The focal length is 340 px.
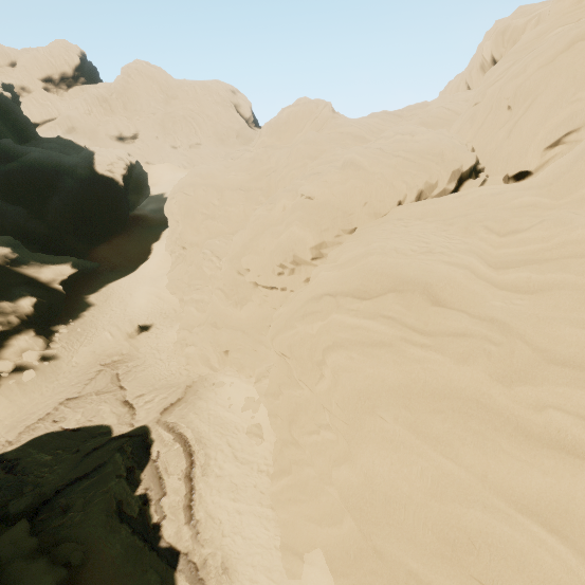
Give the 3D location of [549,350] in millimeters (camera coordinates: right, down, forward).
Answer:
(5922, 1323, 7879)

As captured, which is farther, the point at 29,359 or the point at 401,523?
the point at 29,359

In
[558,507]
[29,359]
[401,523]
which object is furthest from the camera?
[29,359]

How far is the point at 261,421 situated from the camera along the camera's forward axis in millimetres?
17594

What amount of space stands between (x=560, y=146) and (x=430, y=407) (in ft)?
45.1

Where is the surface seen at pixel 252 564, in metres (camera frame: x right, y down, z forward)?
(-1.45, 9.72, 12.55)

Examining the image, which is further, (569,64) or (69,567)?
(569,64)

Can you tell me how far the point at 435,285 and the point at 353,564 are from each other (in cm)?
850

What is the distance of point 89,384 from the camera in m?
22.2

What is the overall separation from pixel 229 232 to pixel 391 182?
15.9 metres

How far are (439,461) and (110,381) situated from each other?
21.0 metres

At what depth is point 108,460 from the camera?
1688 centimetres

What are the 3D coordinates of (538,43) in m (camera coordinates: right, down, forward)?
(12.98, -13.13, 17.35)

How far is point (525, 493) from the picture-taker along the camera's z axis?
23.6 ft

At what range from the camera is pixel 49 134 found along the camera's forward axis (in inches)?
2939

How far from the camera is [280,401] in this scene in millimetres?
14306

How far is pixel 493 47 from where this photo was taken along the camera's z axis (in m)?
26.7

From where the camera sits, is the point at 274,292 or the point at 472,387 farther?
the point at 274,292

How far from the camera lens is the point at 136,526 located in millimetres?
14290

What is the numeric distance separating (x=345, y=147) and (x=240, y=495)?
19.7 metres

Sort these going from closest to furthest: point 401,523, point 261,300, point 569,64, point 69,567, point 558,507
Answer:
1. point 558,507
2. point 401,523
3. point 69,567
4. point 569,64
5. point 261,300

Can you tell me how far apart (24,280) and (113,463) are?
2180 cm

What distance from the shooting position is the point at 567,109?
13.9 m
